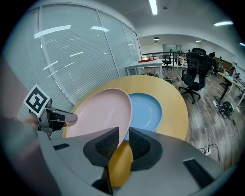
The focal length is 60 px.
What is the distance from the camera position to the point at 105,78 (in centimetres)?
106.8

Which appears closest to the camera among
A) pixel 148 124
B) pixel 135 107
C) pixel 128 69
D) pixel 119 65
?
pixel 148 124

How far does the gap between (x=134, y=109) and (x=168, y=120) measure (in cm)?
17.1

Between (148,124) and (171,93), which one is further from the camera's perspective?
(171,93)

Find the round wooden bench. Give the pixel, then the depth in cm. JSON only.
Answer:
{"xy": [174, 101], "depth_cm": 26.7}

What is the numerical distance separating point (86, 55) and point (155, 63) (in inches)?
56.08

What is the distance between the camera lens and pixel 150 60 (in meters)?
1.567

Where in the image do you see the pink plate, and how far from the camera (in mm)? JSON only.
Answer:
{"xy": [101, 113], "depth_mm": 186}

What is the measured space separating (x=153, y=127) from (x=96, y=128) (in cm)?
19.8

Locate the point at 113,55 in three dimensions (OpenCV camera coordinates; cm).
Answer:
(-21.4, -99.1, 114.7)

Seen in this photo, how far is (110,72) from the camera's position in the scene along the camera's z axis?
115.0 cm

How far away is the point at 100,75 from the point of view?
0.964m

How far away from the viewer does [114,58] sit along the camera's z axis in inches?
46.05

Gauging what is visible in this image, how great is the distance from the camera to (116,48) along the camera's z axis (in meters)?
1.171

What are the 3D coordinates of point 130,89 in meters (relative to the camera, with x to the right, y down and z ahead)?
(0.064, -0.076, 0.489)

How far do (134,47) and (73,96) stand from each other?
3.047 metres

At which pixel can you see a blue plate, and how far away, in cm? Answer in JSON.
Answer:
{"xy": [147, 111], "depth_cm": 26.4}

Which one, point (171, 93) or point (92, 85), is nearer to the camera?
point (171, 93)

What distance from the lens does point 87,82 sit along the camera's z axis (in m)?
0.764

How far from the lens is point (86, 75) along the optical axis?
741 mm
